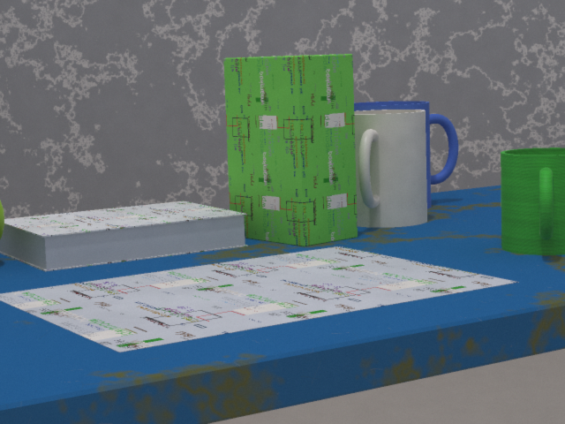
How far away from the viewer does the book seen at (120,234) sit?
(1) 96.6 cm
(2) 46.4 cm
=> 1
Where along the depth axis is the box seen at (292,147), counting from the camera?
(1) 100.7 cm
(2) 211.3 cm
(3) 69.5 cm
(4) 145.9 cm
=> 1
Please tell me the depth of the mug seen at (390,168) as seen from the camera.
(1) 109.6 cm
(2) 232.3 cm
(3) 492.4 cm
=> 1
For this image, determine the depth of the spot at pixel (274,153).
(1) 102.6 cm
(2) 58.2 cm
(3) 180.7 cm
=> 1
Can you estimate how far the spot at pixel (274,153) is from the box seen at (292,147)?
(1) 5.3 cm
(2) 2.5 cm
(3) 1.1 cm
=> 2
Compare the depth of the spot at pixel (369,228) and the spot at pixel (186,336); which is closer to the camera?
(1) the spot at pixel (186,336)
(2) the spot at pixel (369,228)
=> 1
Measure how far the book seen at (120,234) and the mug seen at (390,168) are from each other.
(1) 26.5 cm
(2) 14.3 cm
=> 1
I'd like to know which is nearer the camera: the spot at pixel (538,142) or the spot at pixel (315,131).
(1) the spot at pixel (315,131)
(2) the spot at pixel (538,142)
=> 1
